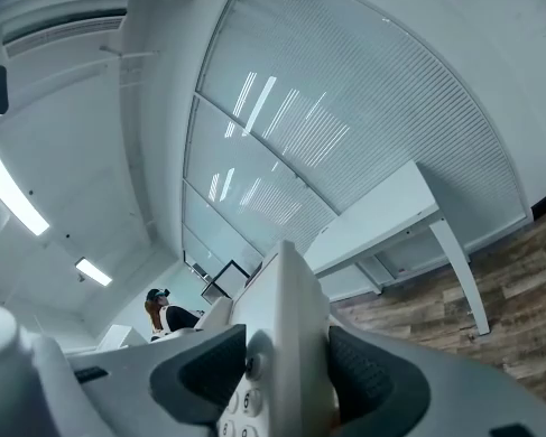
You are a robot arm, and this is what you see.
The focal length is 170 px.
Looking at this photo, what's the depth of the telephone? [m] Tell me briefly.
About 0.057 meters from the camera.
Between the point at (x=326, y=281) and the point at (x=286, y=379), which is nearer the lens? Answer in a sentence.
It looks like the point at (x=286, y=379) is nearer.
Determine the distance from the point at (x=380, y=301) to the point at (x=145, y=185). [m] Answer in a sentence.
I'd say 4.166 meters.
